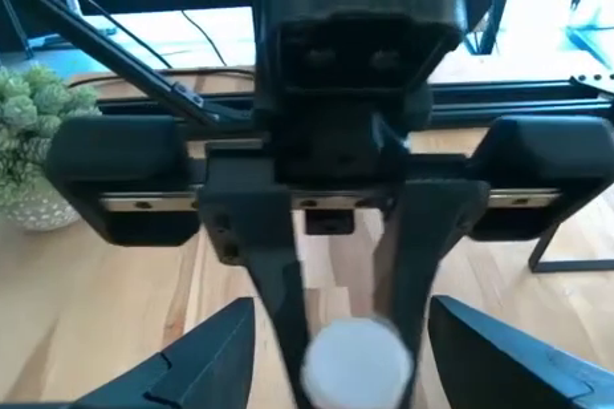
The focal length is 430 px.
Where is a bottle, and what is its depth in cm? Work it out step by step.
Pixel: (357, 364)
Edges: (307, 392), (402, 392)
Size in pixels = 402 - 307 = 95 px
Real size: about 2.4 cm
Distance from the camera = focal length * real size / size in pixels = 430 * 2.4 / 95 = 10.9 cm
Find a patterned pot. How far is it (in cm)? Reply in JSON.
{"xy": [41, 213], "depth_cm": 37.6}
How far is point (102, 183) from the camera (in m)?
0.128
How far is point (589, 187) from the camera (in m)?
0.149
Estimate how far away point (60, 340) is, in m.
0.331
